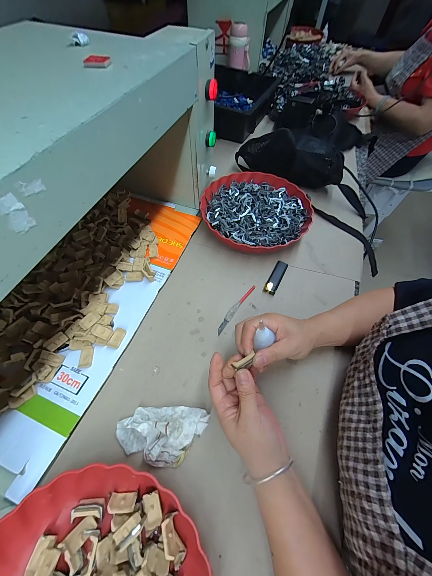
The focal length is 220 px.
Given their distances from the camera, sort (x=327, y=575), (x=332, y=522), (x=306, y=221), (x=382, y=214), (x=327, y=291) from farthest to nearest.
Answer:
(x=382, y=214) > (x=306, y=221) > (x=327, y=291) > (x=332, y=522) > (x=327, y=575)

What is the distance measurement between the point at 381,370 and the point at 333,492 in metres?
0.173

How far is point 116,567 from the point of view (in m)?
0.233

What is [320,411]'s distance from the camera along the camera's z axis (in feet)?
1.057

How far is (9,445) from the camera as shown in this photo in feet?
0.920

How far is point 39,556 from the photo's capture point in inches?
9.41

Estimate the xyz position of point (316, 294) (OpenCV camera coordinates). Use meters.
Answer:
(0.198, 0.012, 0.430)

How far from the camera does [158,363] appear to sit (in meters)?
0.356

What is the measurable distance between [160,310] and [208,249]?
176 mm

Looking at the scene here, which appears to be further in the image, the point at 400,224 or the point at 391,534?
the point at 400,224

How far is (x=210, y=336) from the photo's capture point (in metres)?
0.380

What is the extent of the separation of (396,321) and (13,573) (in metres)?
0.507

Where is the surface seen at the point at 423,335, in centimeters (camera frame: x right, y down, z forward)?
(22.0, 5.0, 23.2)

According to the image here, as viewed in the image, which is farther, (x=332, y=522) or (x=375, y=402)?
(x=332, y=522)

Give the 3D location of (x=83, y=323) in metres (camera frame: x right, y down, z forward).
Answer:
(-0.215, 0.057, 0.354)

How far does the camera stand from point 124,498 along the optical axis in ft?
0.871

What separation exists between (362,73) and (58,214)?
1.540m

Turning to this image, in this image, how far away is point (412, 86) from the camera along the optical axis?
87.8 cm

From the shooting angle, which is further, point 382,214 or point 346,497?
point 382,214

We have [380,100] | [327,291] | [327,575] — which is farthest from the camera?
[380,100]

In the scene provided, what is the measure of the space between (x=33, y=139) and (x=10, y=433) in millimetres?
353

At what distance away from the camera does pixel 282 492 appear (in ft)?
0.744

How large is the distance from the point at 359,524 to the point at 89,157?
1.349ft
